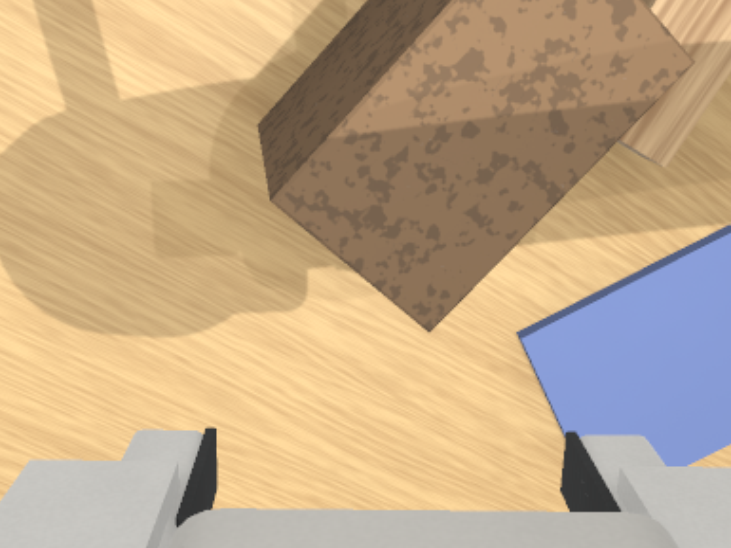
How far is pixel (x=619, y=167) from the block near (x=707, y=16)? Around 5.4cm.
How far is the box near (x=466, y=103) from pixel (x=23, y=36)? Around 13.7cm.
How far is pixel (x=487, y=332) from the tile near (x=667, y=355)? Around 6.8cm.
